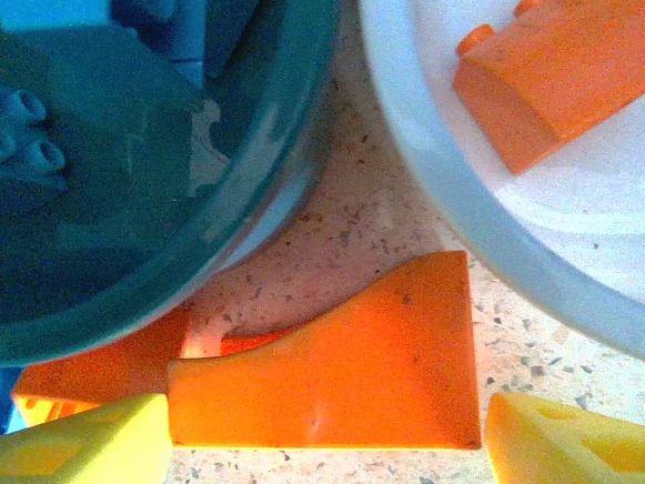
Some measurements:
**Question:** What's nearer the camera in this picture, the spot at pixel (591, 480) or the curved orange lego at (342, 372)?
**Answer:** the spot at pixel (591, 480)

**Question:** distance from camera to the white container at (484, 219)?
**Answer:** roughly 5.0 cm

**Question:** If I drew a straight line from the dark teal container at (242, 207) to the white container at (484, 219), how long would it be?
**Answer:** roughly 2.8 cm

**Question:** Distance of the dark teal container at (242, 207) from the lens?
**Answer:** roughly 5.0 cm

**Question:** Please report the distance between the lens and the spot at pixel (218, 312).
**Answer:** roughly 12.3 cm

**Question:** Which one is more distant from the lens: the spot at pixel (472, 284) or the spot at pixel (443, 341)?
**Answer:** the spot at pixel (472, 284)

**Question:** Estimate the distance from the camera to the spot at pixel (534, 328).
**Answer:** roughly 10.9 cm

